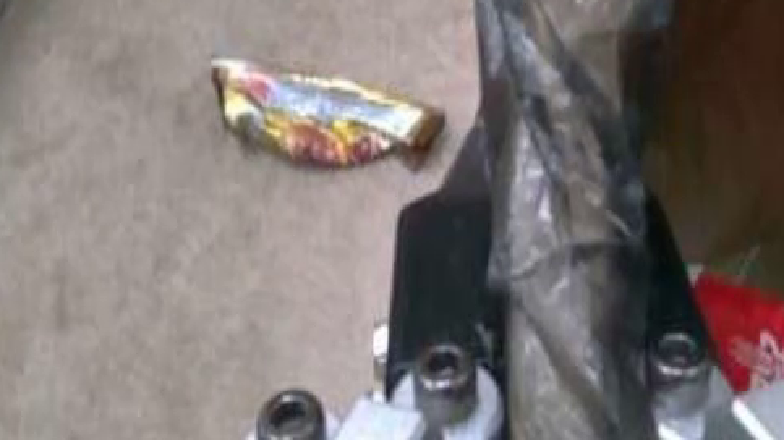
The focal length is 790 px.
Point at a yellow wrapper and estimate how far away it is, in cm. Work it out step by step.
Location: (311, 118)
Endpoints: (221, 101), (433, 141)
Span in pixels = sqrt((433 - 221)^2 + (141 - 101)^2) = 216 px
Actual span: about 19.0 cm
Depth = focal length * actual span / span in pixels = 790 * 19.0 / 216 = 69.5 cm
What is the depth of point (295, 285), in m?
0.638
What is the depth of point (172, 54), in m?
0.786
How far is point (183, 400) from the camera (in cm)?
59.1
